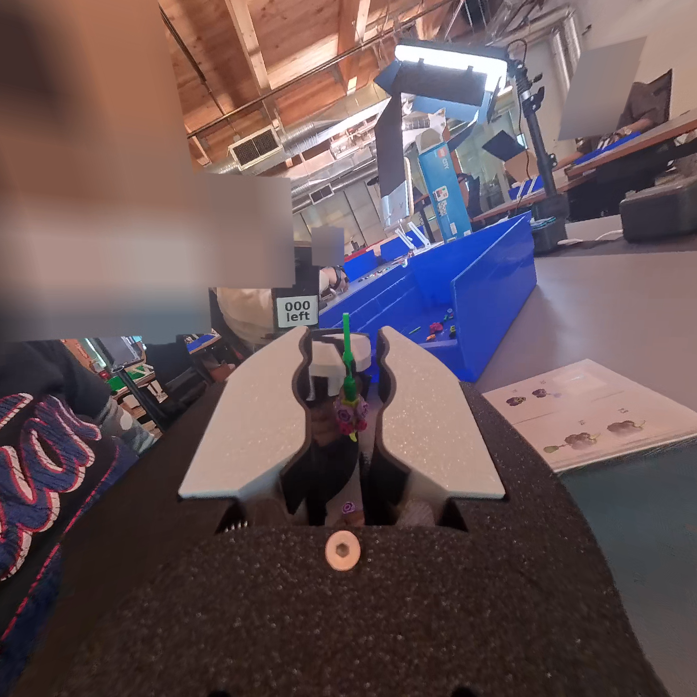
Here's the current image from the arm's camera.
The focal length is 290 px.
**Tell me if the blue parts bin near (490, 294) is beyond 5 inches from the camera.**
yes

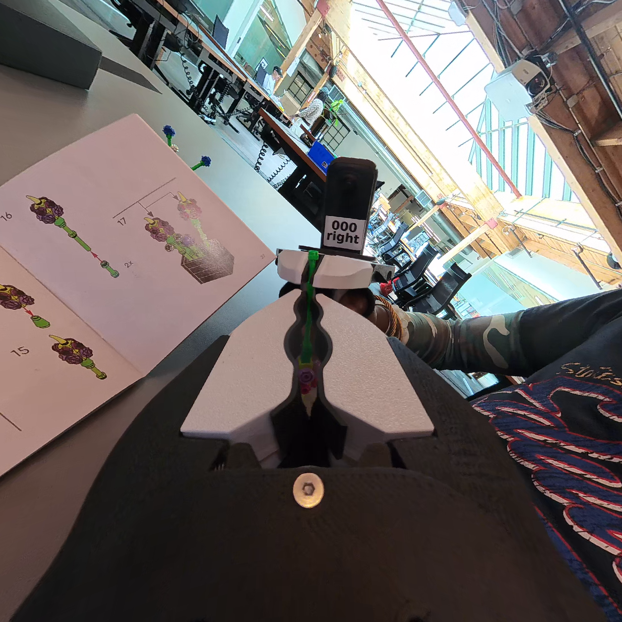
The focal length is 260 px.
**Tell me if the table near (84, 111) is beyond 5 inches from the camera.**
yes

